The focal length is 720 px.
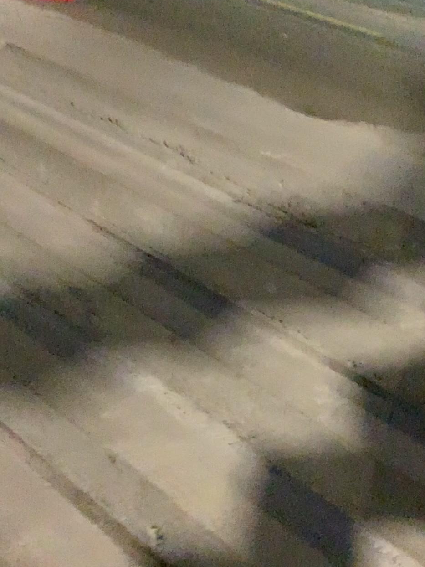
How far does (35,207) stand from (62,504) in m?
1.05

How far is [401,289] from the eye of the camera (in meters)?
1.88

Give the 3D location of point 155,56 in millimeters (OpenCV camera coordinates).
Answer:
(-262, -1032, 3361)

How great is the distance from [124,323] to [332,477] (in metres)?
0.70

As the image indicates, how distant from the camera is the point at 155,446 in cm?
166

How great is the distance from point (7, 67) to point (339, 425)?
2.11 meters

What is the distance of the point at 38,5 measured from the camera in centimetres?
414

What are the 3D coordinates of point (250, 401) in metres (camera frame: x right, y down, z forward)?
(0.09, 0.28, 1.69)

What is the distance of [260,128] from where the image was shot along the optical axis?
8.38ft

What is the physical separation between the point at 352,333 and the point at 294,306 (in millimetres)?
189

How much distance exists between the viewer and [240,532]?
4.89 ft

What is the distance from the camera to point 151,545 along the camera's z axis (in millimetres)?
1547

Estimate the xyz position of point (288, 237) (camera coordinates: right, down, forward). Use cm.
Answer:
(22, -13, 211)

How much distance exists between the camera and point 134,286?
2.02 metres

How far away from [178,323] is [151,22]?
332 centimetres

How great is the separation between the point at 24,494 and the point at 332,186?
1.21 metres

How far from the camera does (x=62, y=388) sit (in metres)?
1.82

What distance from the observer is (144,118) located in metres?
2.51
